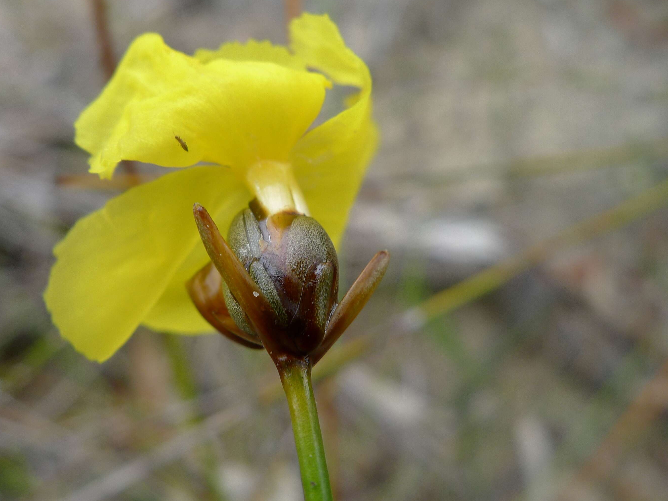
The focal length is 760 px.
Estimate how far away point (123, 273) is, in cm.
5.6
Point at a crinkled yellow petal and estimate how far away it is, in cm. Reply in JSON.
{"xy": [198, 109], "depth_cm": 5.2}
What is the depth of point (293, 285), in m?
0.047
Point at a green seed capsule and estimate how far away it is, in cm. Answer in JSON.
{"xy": [286, 275], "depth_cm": 4.7}
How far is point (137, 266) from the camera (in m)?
0.056
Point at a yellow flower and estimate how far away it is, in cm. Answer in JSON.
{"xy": [224, 134], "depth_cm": 5.4}
